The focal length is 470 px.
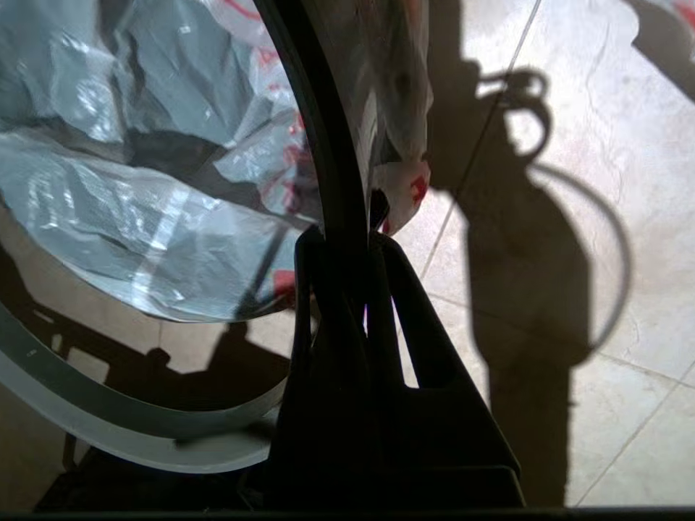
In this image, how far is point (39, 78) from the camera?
244mm

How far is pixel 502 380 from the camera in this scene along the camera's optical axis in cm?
57.7

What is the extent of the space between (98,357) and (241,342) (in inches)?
9.91

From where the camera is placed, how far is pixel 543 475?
0.620 meters

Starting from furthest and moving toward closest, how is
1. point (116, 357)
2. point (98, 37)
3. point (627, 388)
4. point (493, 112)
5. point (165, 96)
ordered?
1. point (116, 357)
2. point (627, 388)
3. point (493, 112)
4. point (165, 96)
5. point (98, 37)

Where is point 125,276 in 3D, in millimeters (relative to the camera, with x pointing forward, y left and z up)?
(271, 132, -9)

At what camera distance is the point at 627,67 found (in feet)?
1.403

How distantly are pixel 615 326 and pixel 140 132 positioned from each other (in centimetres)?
50.7

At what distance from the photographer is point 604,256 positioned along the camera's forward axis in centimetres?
49.6

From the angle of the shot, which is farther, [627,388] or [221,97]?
[627,388]

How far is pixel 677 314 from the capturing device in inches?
19.92

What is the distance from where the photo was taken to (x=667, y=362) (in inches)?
20.81

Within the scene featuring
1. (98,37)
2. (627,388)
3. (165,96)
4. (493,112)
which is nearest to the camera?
(98,37)

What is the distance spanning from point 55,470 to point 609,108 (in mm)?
1050

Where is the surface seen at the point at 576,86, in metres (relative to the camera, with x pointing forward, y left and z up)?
(0.441, -0.209, 0.159)

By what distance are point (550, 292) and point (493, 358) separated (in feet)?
0.344

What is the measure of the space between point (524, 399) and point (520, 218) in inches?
9.09

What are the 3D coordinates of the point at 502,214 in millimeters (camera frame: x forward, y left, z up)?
(499, -160, 48)

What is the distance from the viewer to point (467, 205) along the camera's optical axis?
1.647 ft

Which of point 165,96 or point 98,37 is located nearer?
point 98,37

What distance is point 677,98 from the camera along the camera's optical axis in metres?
0.431

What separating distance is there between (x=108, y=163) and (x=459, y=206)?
1.150 feet

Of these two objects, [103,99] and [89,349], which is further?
[89,349]
